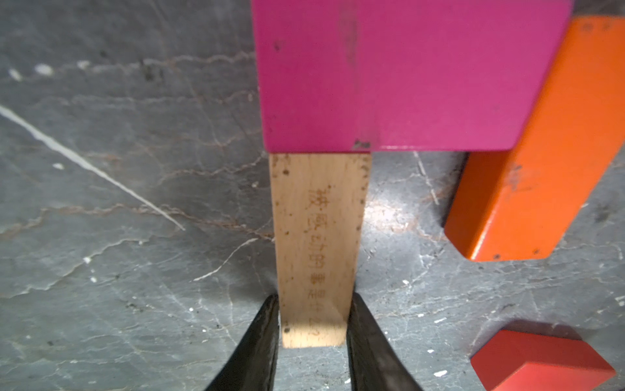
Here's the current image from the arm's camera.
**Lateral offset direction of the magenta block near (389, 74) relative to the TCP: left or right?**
Looks like right.

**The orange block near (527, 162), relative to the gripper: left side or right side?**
From what I can see, right.

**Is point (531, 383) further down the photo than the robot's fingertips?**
Yes.

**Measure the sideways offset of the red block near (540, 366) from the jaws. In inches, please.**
From here, 4.3 in to the right.

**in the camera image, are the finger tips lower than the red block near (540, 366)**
No.

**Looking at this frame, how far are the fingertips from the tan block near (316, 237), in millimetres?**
Something like 50 mm.

